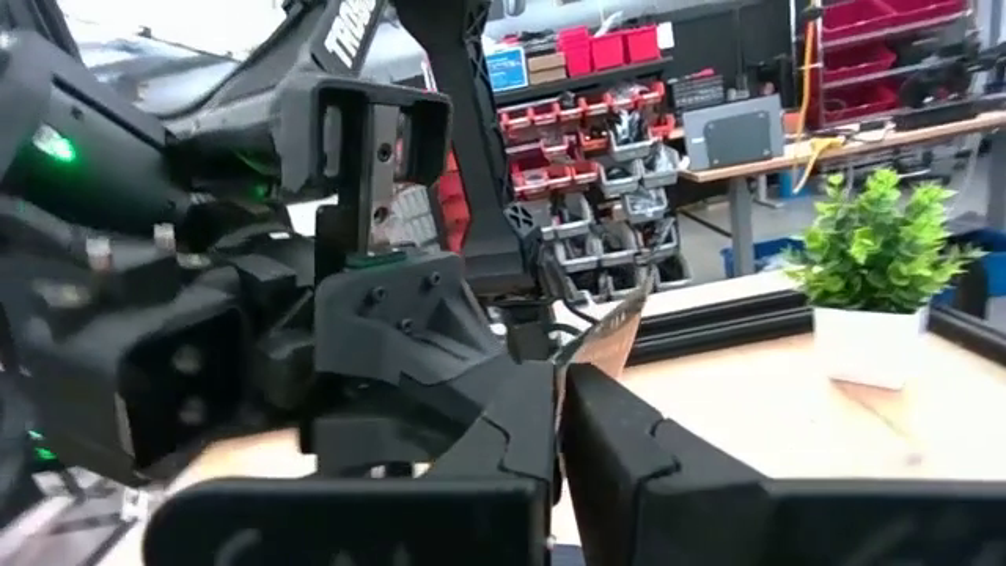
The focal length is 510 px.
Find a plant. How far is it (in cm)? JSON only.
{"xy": [873, 258], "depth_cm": 36.1}
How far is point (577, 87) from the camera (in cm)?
190.8
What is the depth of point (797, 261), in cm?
40.1
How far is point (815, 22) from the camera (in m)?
3.000
